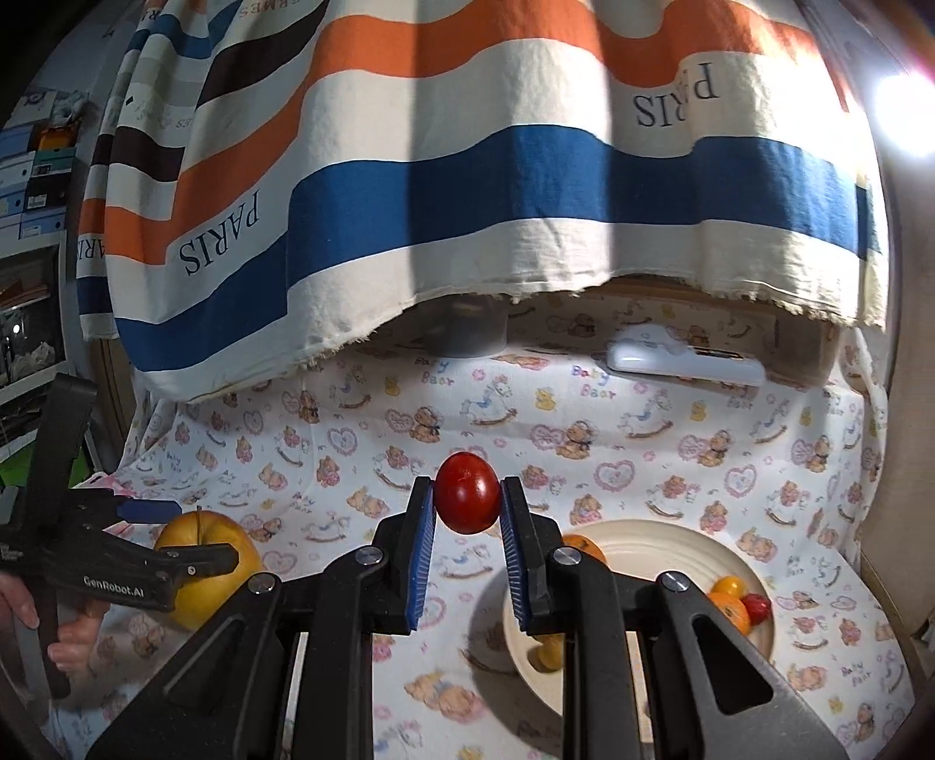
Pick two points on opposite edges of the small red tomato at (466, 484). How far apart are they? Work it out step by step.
Actual size ≈ 2.7 cm
Edge pixels: (466, 452), (466, 534)
Size in the image = 534 − 452 = 82 px
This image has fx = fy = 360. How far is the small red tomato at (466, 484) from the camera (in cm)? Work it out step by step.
Depth = focal length × actual size / size in the image = 360 × 2.7 / 82 = 11.9 cm
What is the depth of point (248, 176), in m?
0.25
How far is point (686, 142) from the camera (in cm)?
20.1
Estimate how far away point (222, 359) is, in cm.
28.9
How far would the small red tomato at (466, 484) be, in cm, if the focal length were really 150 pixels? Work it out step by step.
Depth = focal length × actual size / size in the image = 150 × 2.7 / 82 = 4.9 cm
